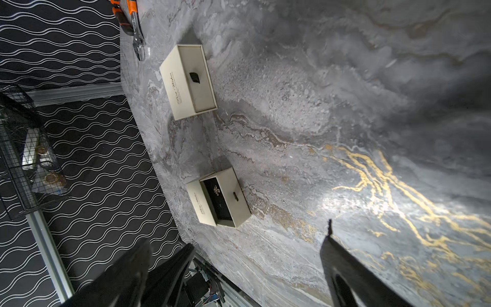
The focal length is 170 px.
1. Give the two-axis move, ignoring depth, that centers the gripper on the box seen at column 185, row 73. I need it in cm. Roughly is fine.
left by 7 cm / up by 7 cm
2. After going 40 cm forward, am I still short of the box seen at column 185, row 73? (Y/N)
N
